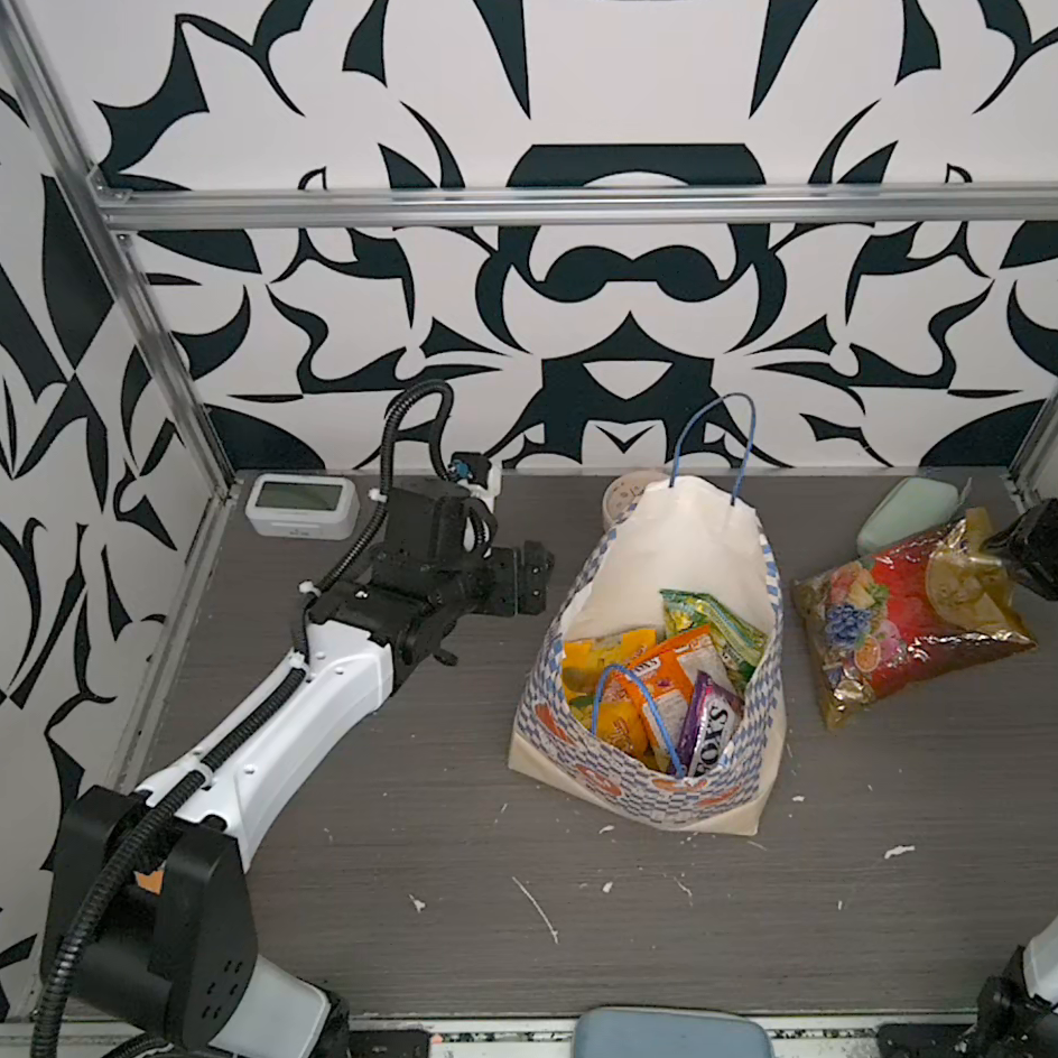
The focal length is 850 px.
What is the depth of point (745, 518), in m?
0.858
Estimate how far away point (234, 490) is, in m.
1.253
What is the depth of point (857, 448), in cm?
126.0
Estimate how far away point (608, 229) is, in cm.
99.7
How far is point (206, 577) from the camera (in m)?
1.183
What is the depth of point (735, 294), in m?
1.063
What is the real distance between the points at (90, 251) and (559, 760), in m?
0.786
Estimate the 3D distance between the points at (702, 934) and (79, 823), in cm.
59.4
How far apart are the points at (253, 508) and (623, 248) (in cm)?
58.9
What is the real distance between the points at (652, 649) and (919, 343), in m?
0.567
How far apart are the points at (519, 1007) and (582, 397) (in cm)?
75.0
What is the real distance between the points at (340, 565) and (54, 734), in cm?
48.1
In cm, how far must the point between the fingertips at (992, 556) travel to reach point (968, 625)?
10.8
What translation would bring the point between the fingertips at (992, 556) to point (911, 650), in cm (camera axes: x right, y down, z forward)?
-11.0, 10.2, -4.7
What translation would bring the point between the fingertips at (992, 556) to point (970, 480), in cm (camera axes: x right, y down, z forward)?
7.9, -10.9, 23.3
